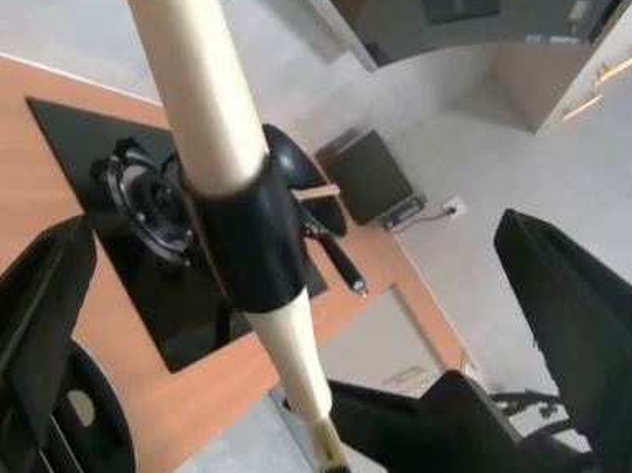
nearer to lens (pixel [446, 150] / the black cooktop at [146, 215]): the black cooktop at [146, 215]
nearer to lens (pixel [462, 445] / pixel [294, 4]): pixel [462, 445]
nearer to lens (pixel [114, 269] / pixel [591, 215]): pixel [114, 269]
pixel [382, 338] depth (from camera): 1.8 m
